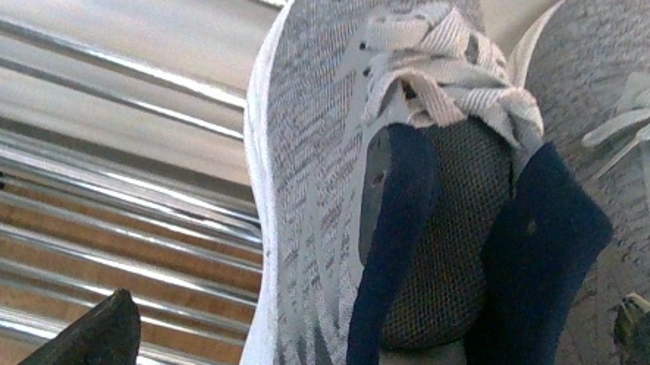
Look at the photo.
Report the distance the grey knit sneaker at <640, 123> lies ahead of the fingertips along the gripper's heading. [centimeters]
10.9 cm.

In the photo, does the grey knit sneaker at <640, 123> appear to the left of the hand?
No.

